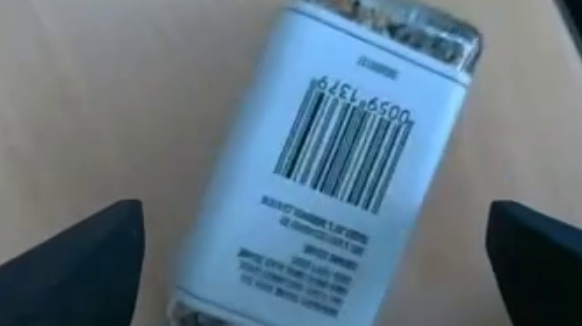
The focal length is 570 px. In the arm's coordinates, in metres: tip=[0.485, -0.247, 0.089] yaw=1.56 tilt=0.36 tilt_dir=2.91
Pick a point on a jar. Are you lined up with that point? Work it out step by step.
Jar: pixel (311, 190)
Spot straight below the gripper: (312, 221)
Offset right in the image ≈ -0.001 m
Offset up in the image ≈ 0.006 m
Image right, in the arm's axes = (cos(yaw), sin(yaw)) = (cos(1.56), sin(1.56)) = (0.011, 1.000)
Image up, in the arm's axes = (-sin(yaw), cos(yaw)) = (-1.000, 0.011)
Move = offset right * image right + offset up * image up = -0.001 * (0.011, 1.000) + 0.006 * (-1.000, 0.011) = (-0.006, -0.001) m
Goal = tip + move = (0.485, -0.247) + (-0.006, -0.001) = (0.479, -0.248) m
Distance to move = sqrt((-0.006)^2 + (-0.001)^2) = 0.006 m
Lined up (within 0.02 m)? 0.006 < 0.02, so yes
